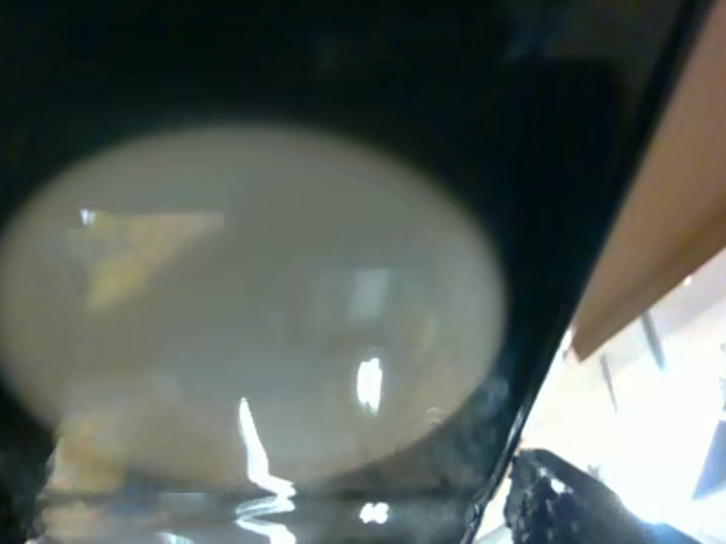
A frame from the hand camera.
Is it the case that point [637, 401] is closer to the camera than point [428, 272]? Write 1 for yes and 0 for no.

0

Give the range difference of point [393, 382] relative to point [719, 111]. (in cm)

-68.1cm

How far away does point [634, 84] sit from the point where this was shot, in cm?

6.5cm

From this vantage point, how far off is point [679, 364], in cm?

254.4cm

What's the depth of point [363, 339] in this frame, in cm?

7.7cm

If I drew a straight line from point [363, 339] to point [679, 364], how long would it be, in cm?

279.2cm

